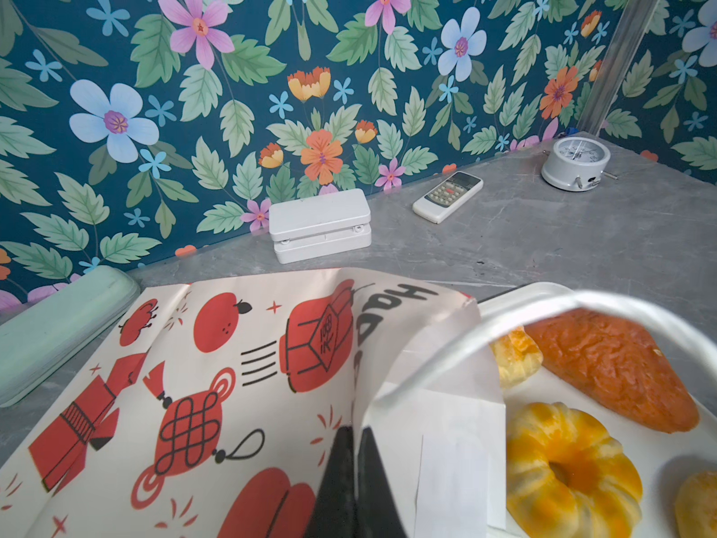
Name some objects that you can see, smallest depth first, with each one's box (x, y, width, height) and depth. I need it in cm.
1. round bread bun: [506, 403, 137, 135]; 22.1 cm
2. brown bread loaf: [525, 309, 174, 124]; 25.3 cm
3. round bread bun: [491, 327, 52, 62]; 26.5 cm
4. white plastic box: [270, 189, 101, 75]; 40.4 cm
5. white round clock: [541, 137, 69, 54]; 46.8 cm
6. white remote control: [412, 172, 71, 52]; 47.9 cm

